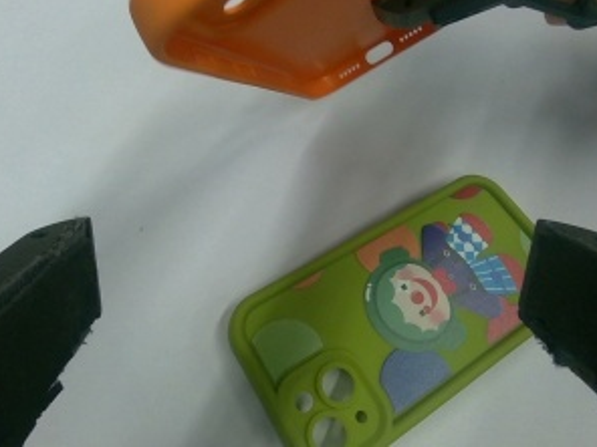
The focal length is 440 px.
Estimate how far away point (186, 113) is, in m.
0.239
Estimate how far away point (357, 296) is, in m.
0.188
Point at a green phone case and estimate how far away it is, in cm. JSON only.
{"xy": [388, 317], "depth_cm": 18.5}
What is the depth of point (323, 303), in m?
0.186
